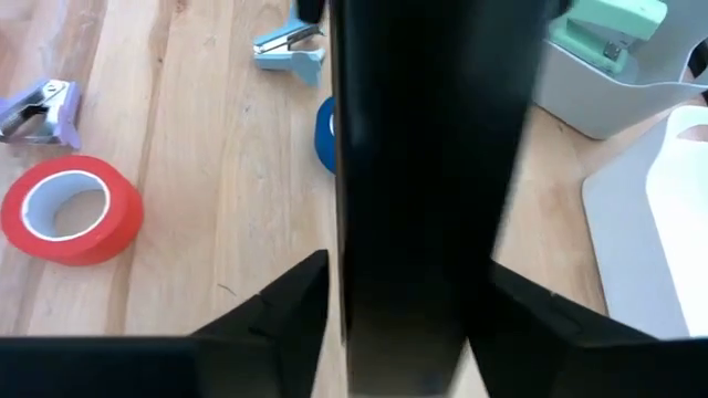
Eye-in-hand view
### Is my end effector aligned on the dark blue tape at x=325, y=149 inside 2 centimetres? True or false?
False.

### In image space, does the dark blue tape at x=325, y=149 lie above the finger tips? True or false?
True.

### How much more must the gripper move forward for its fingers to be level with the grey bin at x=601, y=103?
About 18.0 centimetres.

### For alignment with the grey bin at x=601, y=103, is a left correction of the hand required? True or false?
False.

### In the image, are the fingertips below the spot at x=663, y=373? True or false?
False.

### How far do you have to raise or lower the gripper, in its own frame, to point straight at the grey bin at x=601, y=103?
Up by 3.1 centimetres.

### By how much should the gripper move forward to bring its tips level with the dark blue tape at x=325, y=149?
About 14.3 centimetres.

